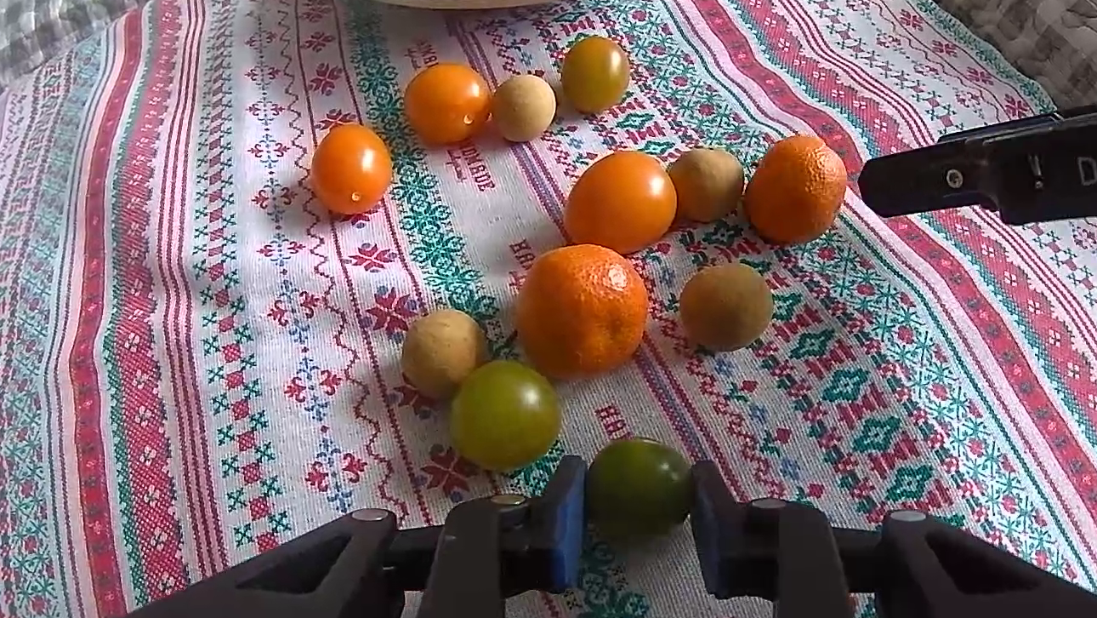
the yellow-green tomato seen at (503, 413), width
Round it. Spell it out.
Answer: Three centimetres.
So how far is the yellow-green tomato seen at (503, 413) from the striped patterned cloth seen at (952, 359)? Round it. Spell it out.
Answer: Fifteen centimetres.
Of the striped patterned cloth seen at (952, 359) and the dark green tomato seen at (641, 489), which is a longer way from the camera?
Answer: The striped patterned cloth.
